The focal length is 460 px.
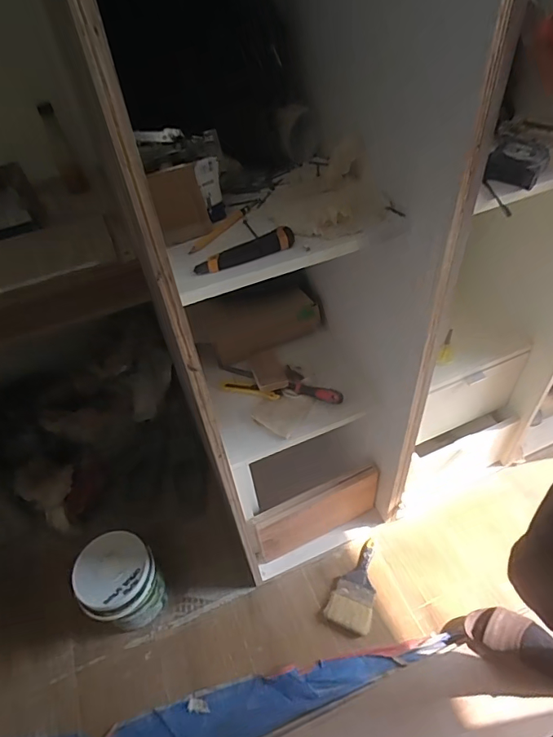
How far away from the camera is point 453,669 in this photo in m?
1.02

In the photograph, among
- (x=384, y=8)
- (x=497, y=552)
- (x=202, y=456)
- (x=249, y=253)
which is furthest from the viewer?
(x=202, y=456)

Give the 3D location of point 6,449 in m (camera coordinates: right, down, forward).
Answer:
(-0.791, 0.238, 1.354)

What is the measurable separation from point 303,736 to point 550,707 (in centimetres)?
51.0

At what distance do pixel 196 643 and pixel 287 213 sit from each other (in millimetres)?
1017

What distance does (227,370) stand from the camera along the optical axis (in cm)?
110.7

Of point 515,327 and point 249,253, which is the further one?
point 515,327

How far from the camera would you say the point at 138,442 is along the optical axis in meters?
1.43

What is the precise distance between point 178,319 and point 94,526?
922 millimetres

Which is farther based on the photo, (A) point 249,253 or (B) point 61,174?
(B) point 61,174

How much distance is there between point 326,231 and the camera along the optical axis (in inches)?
26.52

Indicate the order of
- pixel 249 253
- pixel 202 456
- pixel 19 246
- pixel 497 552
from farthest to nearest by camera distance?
pixel 202 456 > pixel 497 552 > pixel 19 246 > pixel 249 253

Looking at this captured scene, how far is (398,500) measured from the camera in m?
1.18

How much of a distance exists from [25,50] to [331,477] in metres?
1.00

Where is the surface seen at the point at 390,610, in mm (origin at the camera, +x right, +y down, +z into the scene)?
(281, 597, 1138)

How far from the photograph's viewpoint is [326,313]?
3.645 feet

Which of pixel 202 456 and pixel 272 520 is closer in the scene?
pixel 272 520

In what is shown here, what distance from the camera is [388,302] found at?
875 millimetres

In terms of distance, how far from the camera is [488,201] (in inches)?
28.24

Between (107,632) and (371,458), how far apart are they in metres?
0.79

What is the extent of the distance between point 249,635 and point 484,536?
2.191ft

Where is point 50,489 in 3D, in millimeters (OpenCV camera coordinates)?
(-584, 314, 1195)

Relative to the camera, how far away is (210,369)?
109.8 cm
